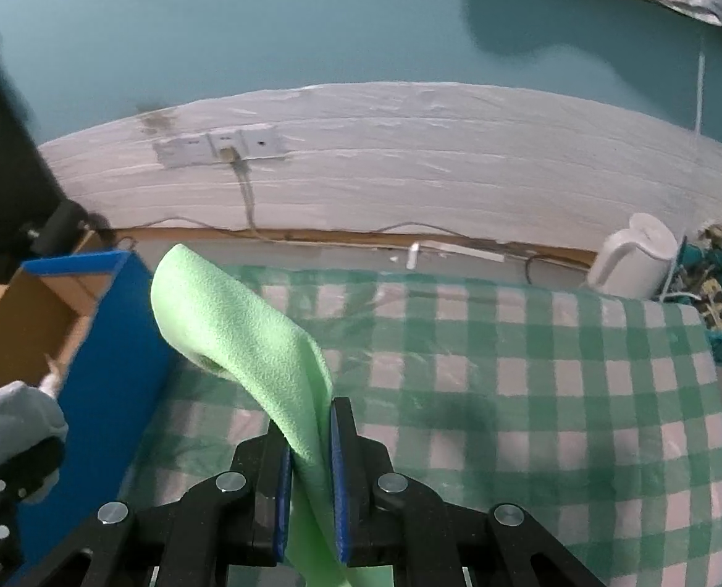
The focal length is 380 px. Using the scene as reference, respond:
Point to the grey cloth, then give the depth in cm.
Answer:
(12, 414), 11.2 cm

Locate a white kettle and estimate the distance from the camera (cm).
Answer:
(635, 260), 58.3 cm

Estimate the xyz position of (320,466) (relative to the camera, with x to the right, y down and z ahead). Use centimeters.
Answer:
(-1.0, 4.7, 9.5)

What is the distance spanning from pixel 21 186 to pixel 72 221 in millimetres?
224

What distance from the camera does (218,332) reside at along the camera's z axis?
106 mm

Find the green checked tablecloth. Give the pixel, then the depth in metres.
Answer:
[543,408], 0.308 metres

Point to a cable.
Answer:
(228, 152)

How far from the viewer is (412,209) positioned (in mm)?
858

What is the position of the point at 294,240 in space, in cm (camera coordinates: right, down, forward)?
(-17.2, -14.0, 98.8)

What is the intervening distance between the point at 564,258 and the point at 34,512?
1041 mm

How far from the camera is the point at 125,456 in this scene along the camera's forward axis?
26.0cm

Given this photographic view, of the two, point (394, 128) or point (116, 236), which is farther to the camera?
point (116, 236)

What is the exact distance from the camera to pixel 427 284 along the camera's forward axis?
371mm

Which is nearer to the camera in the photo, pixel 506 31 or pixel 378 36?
pixel 506 31

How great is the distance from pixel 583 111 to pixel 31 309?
0.937 m

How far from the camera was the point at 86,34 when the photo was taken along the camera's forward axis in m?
0.541

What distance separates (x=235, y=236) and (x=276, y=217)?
153 millimetres

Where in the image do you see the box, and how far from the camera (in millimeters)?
(110, 359), 254 millimeters

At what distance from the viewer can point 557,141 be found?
2.099ft

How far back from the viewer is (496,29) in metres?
0.502

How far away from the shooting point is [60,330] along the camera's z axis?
38.8 centimetres

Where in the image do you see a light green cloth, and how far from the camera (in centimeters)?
(259,340), 11.1 centimeters
